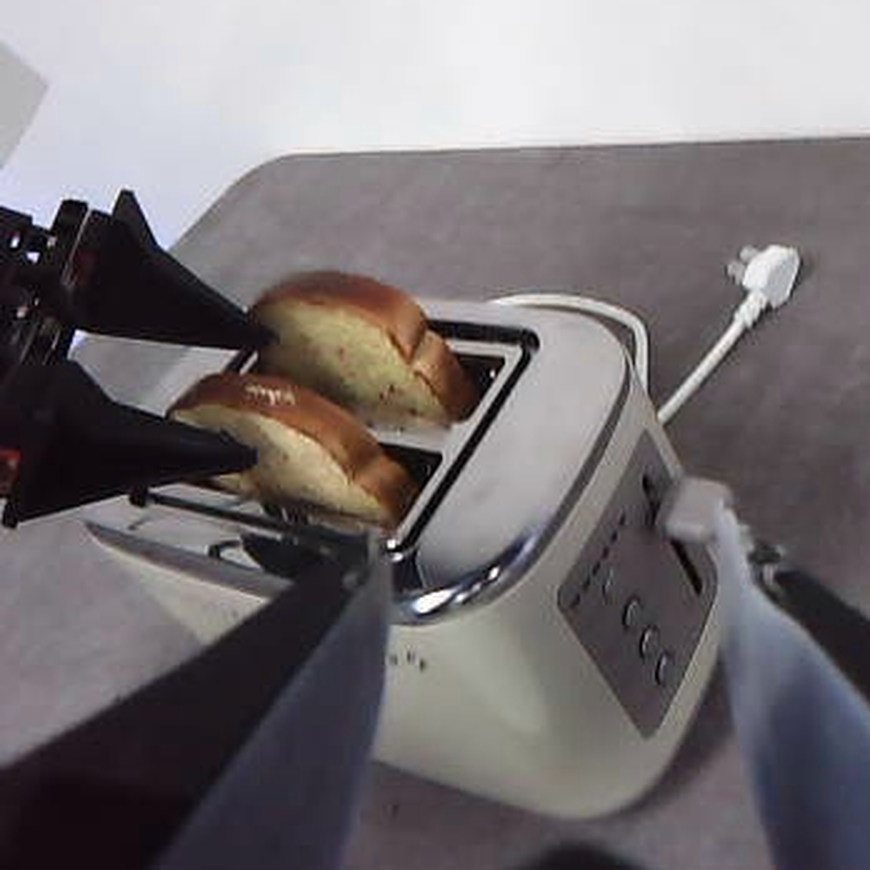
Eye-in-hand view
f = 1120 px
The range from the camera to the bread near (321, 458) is 43.5 centimetres.
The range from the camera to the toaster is 41.3 centimetres.
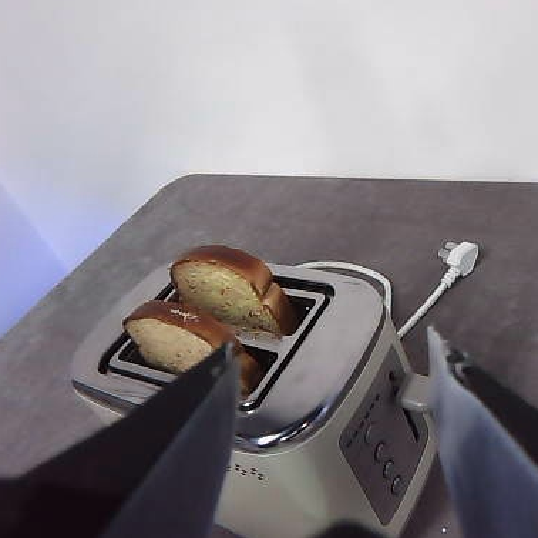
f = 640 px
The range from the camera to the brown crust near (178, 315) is 45.3 centimetres.
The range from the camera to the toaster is 40.7 centimetres.
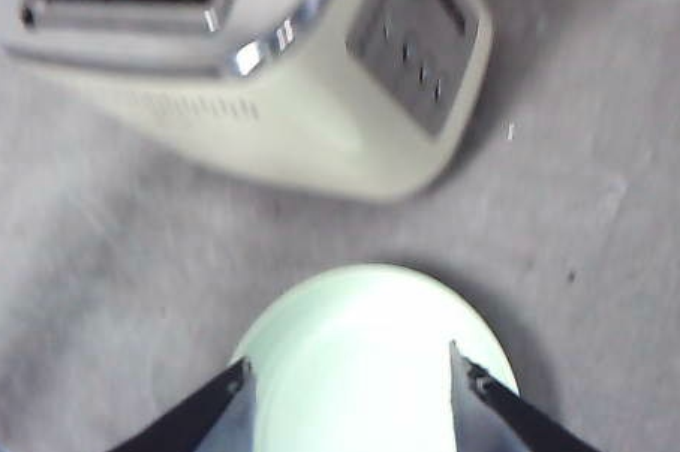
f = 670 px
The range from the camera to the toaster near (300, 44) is 28.9 centimetres.
